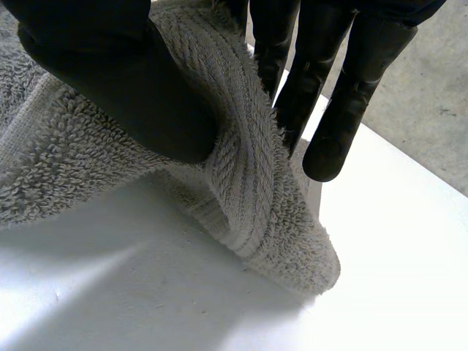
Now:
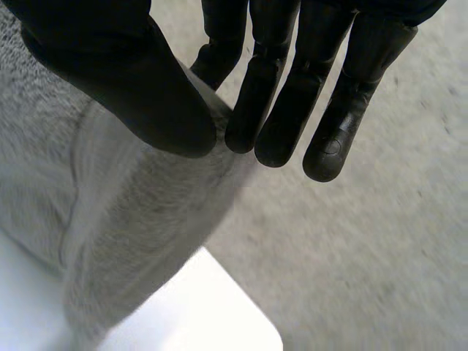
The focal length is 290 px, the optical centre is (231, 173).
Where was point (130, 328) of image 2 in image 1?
[365, 202]
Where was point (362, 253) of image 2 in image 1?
out of view
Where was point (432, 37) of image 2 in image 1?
out of view
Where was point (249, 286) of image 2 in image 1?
[447, 170]
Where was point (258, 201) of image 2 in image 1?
[456, 56]
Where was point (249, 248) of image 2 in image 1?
[444, 123]
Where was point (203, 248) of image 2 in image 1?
[378, 135]
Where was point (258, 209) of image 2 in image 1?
[456, 67]
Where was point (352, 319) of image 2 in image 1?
out of view
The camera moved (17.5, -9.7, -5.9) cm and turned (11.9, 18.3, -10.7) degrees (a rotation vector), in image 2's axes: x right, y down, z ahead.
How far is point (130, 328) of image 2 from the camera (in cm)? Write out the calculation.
Match in image 1: (365, 202)
Lens distortion: small
Corrected for the turn = (365, 202) rotated by (-11.9, -18.3, 10.7) degrees = (255, 275)
Disparity in x = 255 - 130 = 125 px
Pixels from centre = 255 - 231 = 24 px
Depth = (focal length * move right - pixels from centre * move ahead) / disparity = (290 * 17.5 - 24 * (-5.9)) / 125 = (5075 - (-141.6)) / 125 = 5216.6 / 125 = 41.7 cm
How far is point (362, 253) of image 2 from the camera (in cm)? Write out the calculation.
Match in image 1: out of view, so can't triangulate
Depth by eye: about 66.0 cm
